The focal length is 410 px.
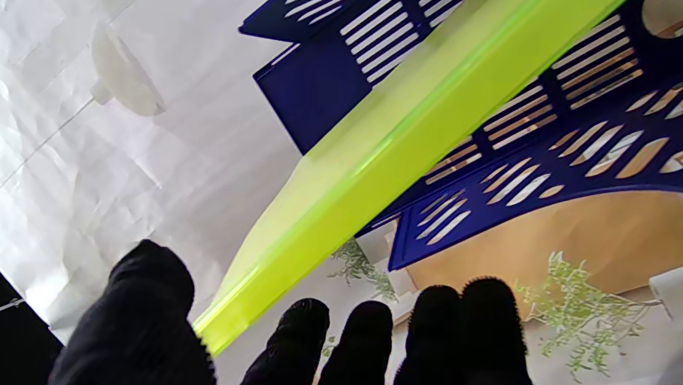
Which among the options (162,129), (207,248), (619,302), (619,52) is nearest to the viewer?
(619,52)

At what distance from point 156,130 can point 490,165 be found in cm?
49.6

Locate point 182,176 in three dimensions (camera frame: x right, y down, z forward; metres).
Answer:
(-0.252, -0.024, 0.638)

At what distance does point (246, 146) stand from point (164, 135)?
0.127 m

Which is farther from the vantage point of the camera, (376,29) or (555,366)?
(555,366)

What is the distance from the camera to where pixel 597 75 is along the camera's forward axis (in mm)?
306

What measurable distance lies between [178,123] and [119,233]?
0.225 metres

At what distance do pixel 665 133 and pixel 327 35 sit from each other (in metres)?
0.219

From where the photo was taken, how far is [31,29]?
0.590 m

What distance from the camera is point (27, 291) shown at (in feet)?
2.466

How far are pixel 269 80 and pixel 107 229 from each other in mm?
507

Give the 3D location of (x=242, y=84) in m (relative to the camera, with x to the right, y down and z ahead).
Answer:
(-0.145, -0.155, 0.602)

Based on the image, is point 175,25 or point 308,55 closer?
point 308,55

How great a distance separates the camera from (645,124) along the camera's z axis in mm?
240

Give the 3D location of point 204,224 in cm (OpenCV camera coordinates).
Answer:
(-22.6, 5.2, 66.0)

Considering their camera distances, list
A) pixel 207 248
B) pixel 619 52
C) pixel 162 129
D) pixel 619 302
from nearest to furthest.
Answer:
pixel 619 52 < pixel 619 302 < pixel 162 129 < pixel 207 248

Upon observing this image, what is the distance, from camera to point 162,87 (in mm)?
601

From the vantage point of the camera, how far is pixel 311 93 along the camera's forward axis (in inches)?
13.26

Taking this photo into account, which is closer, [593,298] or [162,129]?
[593,298]

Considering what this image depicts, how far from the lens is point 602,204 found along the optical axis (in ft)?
1.801

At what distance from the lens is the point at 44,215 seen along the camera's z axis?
68.2 cm

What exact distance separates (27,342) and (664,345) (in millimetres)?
2686

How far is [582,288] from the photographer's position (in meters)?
0.566
